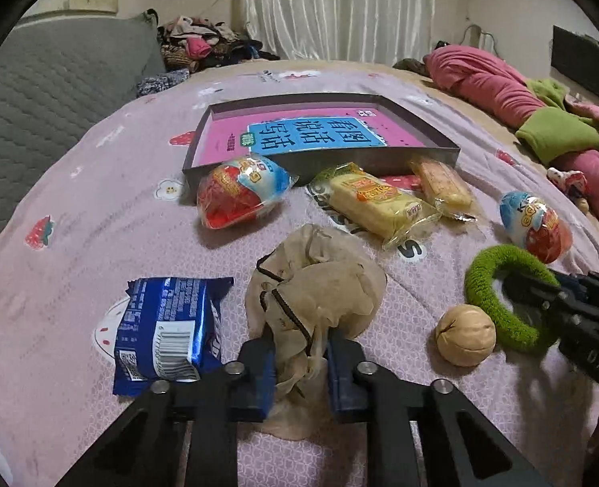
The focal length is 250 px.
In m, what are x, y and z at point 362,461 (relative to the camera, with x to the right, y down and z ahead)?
(0.026, 0.091, 0.072)

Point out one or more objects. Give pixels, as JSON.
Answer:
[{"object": "pink printed bedsheet", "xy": [87, 222]}]

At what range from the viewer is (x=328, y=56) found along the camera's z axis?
2.004 meters

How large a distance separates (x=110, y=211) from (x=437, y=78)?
3.609ft

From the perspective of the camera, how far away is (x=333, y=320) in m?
0.090

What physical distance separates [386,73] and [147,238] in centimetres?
121.3

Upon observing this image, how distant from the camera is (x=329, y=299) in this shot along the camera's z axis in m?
0.091

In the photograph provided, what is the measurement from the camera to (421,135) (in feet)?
0.997

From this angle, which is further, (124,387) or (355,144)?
(355,144)

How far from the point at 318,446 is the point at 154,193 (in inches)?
10.05

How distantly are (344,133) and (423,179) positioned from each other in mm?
153

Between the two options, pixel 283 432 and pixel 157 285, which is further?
pixel 157 285

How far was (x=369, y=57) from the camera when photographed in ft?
6.906

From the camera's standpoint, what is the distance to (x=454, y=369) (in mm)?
96

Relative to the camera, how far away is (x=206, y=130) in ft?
1.034

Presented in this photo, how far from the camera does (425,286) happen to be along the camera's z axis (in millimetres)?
136

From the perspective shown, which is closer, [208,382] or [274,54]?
[208,382]

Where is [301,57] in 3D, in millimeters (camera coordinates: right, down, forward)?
(6, -1817, 1919)
